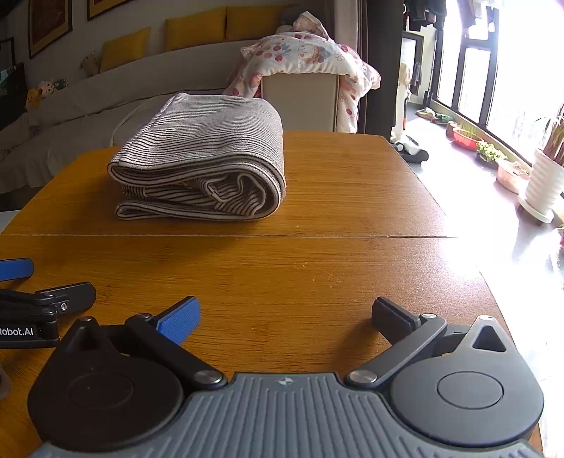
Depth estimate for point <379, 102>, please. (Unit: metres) ~1.172 metres
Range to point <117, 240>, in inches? ~8.2 inches
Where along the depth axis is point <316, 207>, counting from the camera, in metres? ~0.243 metres
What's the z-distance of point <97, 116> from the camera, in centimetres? ~110.5 centimetres
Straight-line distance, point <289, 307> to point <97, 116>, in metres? ~1.616 metres
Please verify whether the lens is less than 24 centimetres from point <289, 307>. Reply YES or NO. YES
